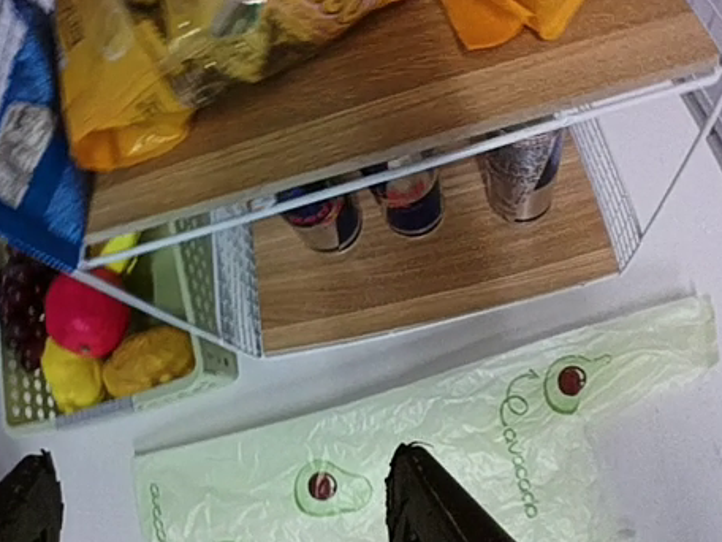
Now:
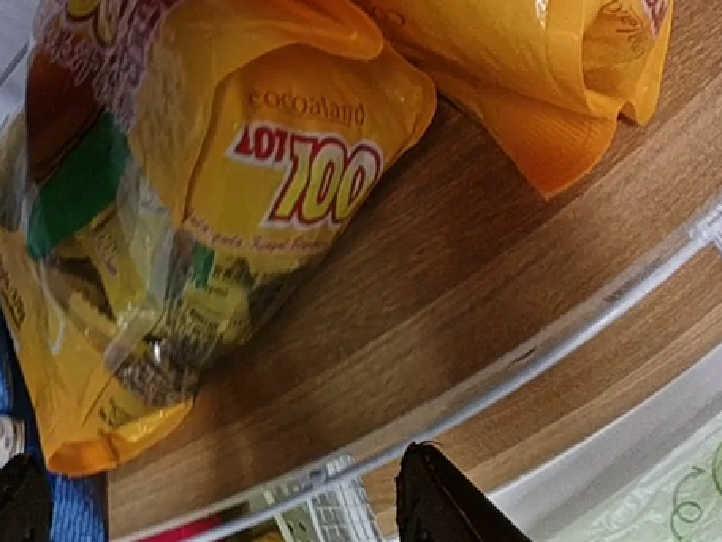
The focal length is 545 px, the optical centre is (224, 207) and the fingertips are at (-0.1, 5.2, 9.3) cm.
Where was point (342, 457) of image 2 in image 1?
[293, 183]
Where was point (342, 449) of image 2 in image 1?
[295, 176]
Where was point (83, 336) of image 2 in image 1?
[142, 49]
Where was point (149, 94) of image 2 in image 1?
out of view
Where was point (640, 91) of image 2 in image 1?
[552, 24]
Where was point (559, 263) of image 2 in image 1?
[466, 98]
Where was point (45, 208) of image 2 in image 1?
out of view
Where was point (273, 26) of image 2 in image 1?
out of view
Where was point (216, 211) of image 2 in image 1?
out of view
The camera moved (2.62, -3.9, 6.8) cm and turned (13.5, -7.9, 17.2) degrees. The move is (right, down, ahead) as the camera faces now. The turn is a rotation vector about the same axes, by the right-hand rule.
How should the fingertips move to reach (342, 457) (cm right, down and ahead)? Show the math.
Same point in image 1: (293, 183)
Lens distortion: too large to triangulate
Estimated depth ~ 13.2 cm
Right of the camera ~ 3.1 cm
Down from the camera ~ 6.6 cm
From the fingertips = (right, down, depth) - fingertips = (3.1, 6.6, 13.2) - (-0.1, 5.2, 9.3) = (3.2, 1.4, 3.9) cm
Would closing now pinch that exact spot? no
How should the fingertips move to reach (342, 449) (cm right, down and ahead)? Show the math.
Same point in image 1: (295, 176)
Lens distortion: too large to triangulate
Estimated depth ~ 13.1 cm
Right of the camera ~ 3.1 cm
Down from the camera ~ 6.3 cm
From the fingertips = (right, down, depth) - fingertips = (3.1, 6.3, 13.1) - (-0.1, 5.2, 9.3) = (3.2, 1.1, 3.8) cm
Would closing now pinch that exact spot? no
